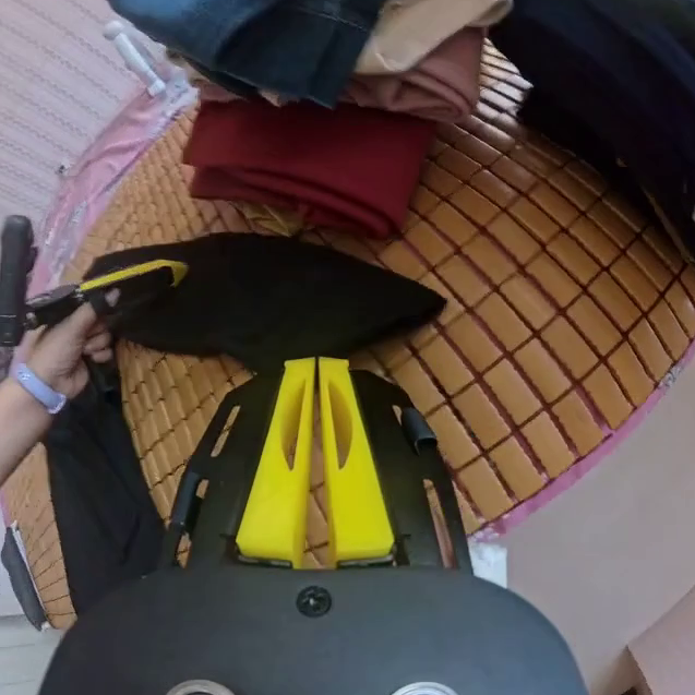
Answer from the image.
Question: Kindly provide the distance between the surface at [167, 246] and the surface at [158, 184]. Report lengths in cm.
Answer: approx. 23.7 centimetres

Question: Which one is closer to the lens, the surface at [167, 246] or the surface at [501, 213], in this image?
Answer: the surface at [501, 213]

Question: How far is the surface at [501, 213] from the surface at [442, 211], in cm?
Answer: approx. 4.6 centimetres

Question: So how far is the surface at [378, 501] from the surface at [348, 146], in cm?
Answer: approx. 23.1 centimetres

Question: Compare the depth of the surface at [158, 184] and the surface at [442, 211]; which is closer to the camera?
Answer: the surface at [442, 211]

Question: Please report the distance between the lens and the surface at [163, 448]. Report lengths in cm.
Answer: approx. 30.1 centimetres

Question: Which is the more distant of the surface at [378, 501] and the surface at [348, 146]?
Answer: the surface at [348, 146]

